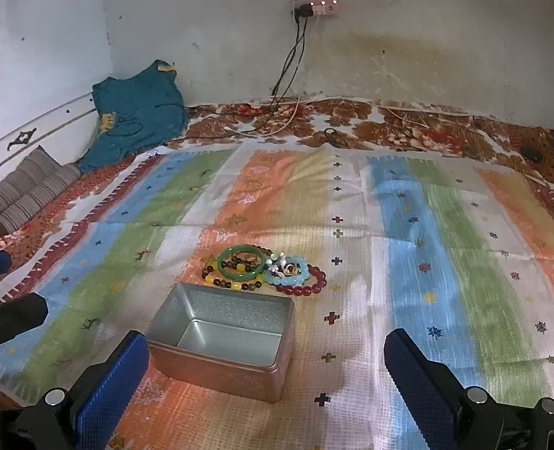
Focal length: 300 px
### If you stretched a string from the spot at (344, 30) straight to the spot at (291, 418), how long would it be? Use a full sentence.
The vector from the spot at (344, 30) to the spot at (291, 418) has a length of 1149 millimetres.

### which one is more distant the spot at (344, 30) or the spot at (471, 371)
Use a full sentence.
Of the spot at (344, 30) and the spot at (471, 371), the more distant from the viewpoint is the spot at (344, 30).

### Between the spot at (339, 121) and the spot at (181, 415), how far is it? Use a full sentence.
Taking depth into account, the spot at (181, 415) and the spot at (339, 121) are 955 millimetres apart.

